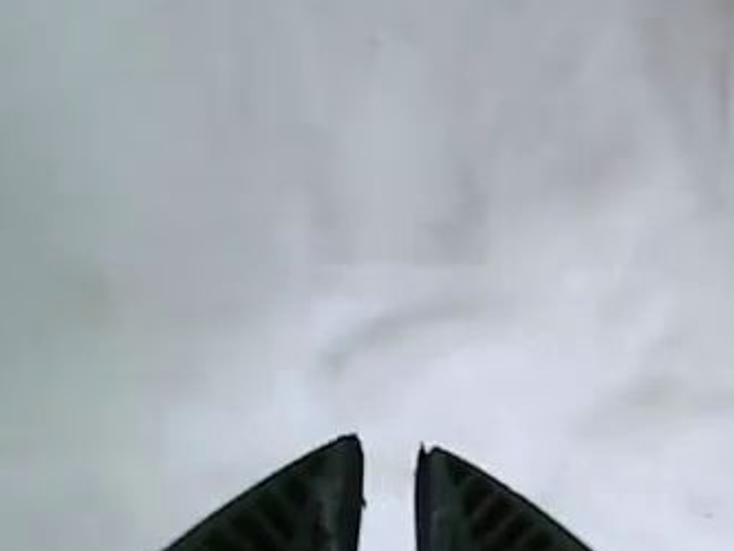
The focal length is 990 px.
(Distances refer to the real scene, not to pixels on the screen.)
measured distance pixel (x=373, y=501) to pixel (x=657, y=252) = 6 centimeters
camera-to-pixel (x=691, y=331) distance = 15 centimeters
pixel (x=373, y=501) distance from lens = 16 centimeters
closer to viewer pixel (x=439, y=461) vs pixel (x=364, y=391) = Pixel (x=439, y=461)
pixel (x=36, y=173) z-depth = 15 centimeters
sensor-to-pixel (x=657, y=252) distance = 14 centimeters
